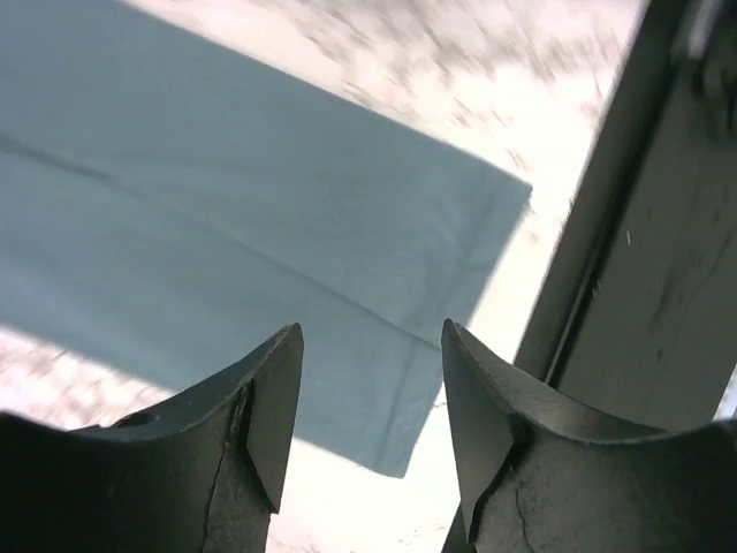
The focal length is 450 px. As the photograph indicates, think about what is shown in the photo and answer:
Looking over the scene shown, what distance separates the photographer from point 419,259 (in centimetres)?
31.6

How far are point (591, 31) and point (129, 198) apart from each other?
0.34m

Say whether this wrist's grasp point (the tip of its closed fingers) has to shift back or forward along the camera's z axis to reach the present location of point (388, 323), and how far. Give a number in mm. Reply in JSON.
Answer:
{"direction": "forward", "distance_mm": 173}

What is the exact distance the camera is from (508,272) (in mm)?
316

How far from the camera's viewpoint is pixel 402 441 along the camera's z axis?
332mm

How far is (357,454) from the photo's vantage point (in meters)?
0.33

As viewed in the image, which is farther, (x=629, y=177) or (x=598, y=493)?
(x=629, y=177)

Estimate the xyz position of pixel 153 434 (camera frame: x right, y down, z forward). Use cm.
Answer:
(-3.0, 2.1, 6.1)

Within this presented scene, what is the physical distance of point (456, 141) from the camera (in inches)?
12.07

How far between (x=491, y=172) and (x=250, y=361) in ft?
0.80

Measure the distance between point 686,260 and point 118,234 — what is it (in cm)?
39.8

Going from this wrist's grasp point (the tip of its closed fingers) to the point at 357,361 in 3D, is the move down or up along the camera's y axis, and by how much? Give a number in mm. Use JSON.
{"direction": "down", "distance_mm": 41}

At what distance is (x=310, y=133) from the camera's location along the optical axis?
308 mm

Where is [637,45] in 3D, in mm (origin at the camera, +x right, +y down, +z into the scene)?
(175, -155, 298)

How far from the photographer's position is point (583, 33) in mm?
297

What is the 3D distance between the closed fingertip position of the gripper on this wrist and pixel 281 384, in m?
0.04

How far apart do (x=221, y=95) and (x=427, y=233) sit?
0.17 metres

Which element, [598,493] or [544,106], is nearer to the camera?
[598,493]

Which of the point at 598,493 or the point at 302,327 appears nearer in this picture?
the point at 598,493

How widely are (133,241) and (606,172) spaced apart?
0.33m

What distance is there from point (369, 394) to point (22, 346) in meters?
0.26

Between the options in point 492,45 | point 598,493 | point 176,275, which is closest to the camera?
point 598,493

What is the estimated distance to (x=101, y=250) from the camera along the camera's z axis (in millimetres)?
319

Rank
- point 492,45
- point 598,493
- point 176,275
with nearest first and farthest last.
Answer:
point 598,493 → point 492,45 → point 176,275

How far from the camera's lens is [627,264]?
12.24 inches

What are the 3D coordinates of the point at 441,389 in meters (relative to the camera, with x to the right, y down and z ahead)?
(0.048, 0.081, 0.327)

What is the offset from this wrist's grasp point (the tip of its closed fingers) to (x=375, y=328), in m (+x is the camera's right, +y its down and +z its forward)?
(0.002, 0.017, 0.173)
